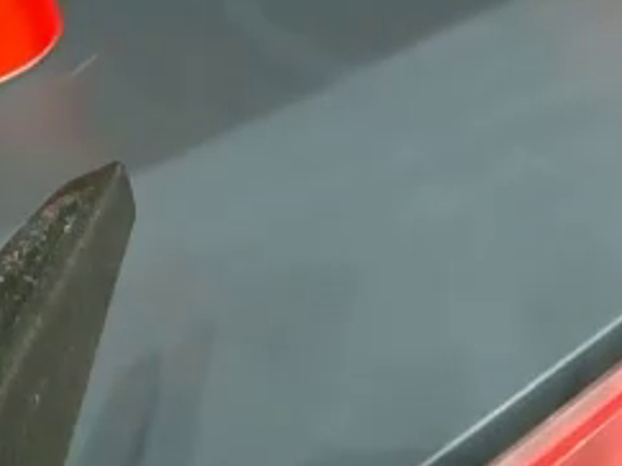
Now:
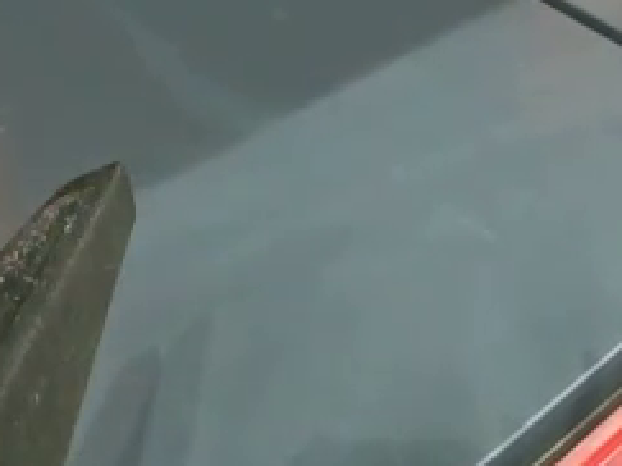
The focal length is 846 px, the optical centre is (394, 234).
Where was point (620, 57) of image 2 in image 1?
out of view
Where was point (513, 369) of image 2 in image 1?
[580, 289]
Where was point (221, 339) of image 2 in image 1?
[313, 254]
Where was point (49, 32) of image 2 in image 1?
out of view
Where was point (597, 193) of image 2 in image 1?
out of view
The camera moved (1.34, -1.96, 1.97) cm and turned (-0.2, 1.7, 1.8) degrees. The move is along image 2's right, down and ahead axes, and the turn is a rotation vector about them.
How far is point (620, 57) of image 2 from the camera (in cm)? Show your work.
Same point in image 1: out of view, so can't triangulate
Estimated depth: about 27.1 cm
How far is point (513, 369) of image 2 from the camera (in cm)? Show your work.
Same point in image 1: (580, 289)
Lens distortion: small
Corrected for the turn = (580, 289) rotated by (0.2, -1.7, -1.8) degrees = (555, 280)
Shift in y = 280 - 369 = -89 px
Pixels from centre = 280 - 234 = 46 px
Depth = (focal length * move down - pixels from centre * move ahead) / shift = (846 * (-1.96) - 46 * 1.97) / (-89) = (-1658.16 - 90.62) / (-89) = -1748.78 / (-89) = 19.6 cm
